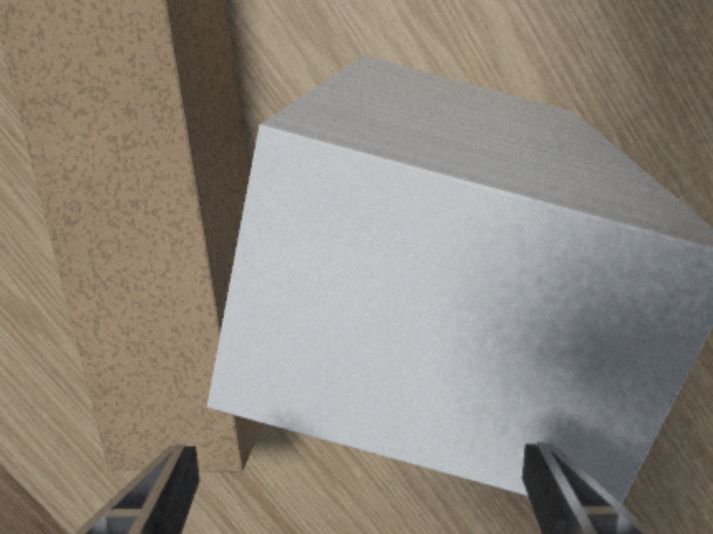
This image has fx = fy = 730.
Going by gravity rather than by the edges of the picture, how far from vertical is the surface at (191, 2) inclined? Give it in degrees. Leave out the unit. 0
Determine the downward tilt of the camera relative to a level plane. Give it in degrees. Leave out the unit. 70
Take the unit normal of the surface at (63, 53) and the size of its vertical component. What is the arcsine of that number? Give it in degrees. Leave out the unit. 90
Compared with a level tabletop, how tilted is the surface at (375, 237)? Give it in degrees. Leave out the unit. 0
